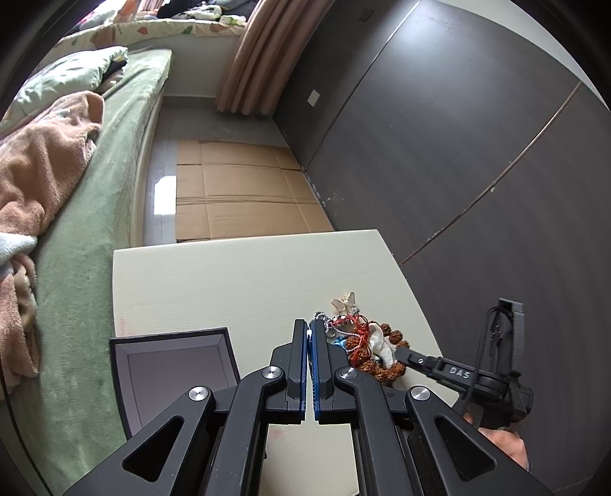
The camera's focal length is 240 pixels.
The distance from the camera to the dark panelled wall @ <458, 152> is 55.4 centimeters.
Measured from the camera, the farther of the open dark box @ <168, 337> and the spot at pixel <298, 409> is the open dark box @ <168, 337>.
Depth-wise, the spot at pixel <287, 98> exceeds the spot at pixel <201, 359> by 110.8 centimeters.
